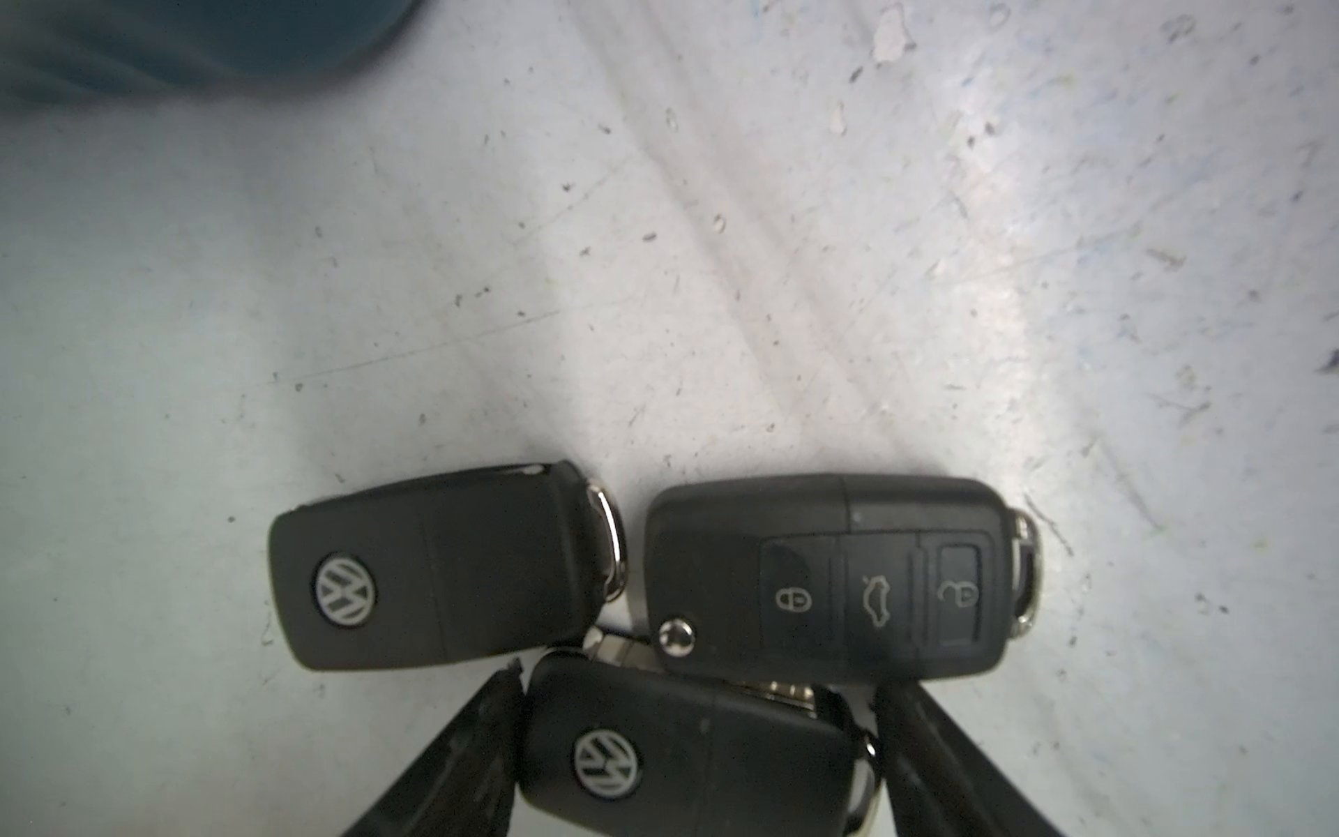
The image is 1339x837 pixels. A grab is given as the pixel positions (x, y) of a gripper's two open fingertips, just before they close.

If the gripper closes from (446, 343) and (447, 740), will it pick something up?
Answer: Yes

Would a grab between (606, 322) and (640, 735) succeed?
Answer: No

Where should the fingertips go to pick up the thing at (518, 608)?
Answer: [[453, 404], [483, 688]]

